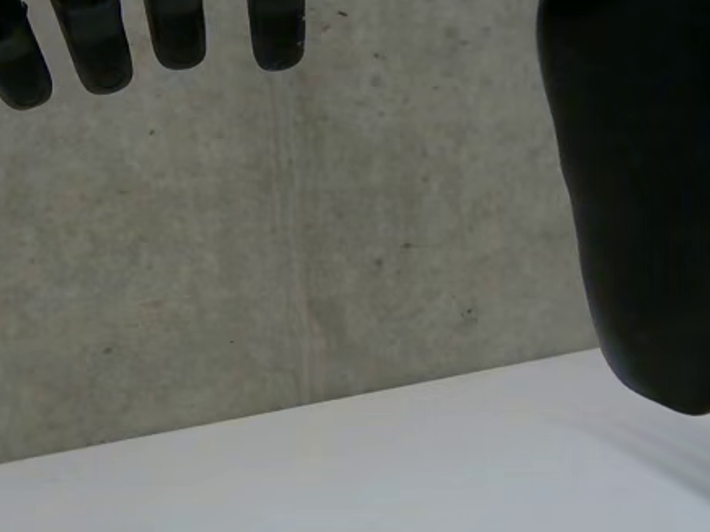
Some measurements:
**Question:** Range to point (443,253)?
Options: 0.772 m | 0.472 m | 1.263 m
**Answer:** 0.772 m

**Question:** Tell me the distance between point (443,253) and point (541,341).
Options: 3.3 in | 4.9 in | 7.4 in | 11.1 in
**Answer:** 7.4 in

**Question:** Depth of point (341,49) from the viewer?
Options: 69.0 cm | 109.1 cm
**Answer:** 69.0 cm

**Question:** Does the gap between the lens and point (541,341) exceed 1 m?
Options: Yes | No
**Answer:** No

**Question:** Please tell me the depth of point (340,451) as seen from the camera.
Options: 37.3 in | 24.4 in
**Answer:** 24.4 in

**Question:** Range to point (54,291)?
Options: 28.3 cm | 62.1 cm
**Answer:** 62.1 cm

